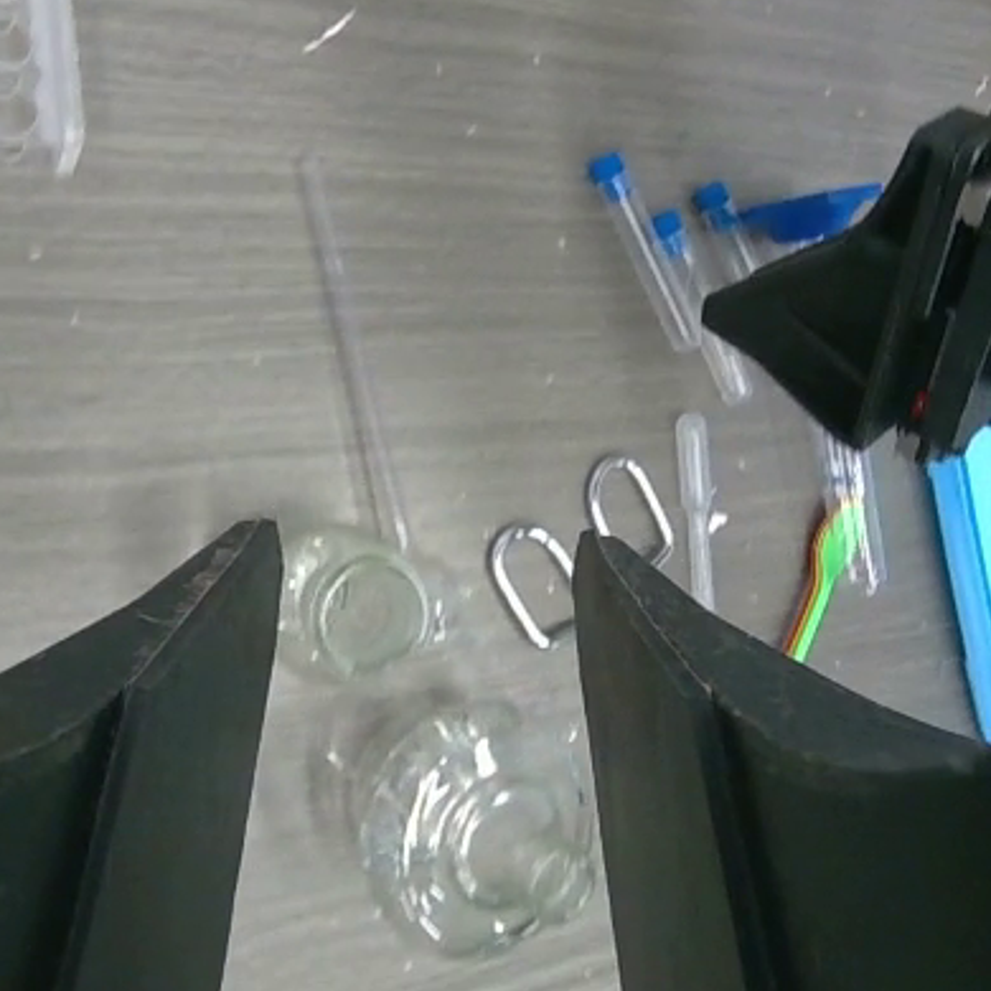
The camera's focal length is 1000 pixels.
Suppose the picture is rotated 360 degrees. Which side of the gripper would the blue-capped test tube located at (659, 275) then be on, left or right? right
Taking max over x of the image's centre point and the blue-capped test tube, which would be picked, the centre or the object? the object
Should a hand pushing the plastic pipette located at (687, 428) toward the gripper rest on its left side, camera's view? no
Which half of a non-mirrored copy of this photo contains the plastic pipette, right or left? right
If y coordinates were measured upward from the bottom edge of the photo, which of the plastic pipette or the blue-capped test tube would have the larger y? the blue-capped test tube
